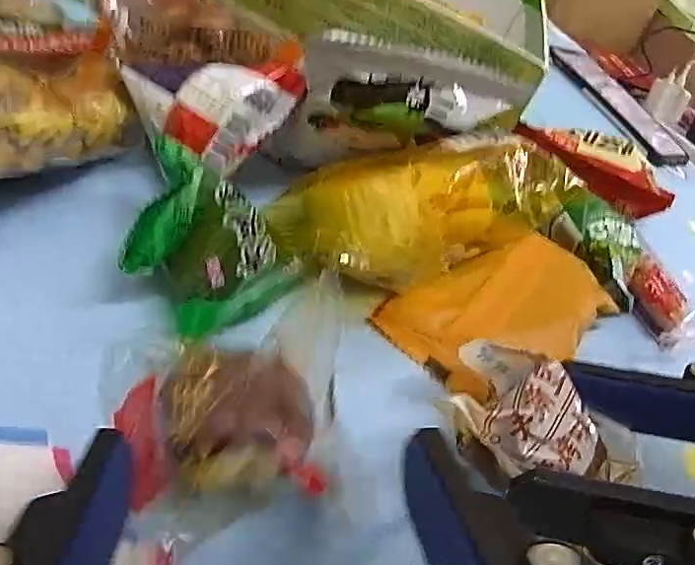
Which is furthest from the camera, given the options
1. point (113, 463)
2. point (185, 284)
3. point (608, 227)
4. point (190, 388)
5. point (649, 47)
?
point (649, 47)

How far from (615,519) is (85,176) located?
183 millimetres

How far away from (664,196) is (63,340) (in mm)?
251

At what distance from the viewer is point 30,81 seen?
152 mm

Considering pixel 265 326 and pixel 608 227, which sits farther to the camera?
pixel 608 227

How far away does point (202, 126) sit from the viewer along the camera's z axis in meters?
0.18

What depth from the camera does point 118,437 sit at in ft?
0.33

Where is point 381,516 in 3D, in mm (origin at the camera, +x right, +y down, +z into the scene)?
(10, 60, 150)

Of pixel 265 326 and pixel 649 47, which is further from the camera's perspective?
pixel 649 47

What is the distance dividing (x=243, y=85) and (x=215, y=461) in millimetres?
115

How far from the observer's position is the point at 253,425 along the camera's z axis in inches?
4.93

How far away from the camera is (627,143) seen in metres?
0.27

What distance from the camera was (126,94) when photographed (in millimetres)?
184

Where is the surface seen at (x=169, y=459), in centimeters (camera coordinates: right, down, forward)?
(-3.7, 3.7, 12.0)

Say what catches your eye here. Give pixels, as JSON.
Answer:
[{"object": "red label", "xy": [142, 440]}]

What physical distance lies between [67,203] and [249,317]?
0.228 ft

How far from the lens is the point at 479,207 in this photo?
20.0 cm

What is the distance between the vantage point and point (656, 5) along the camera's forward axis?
0.86 metres
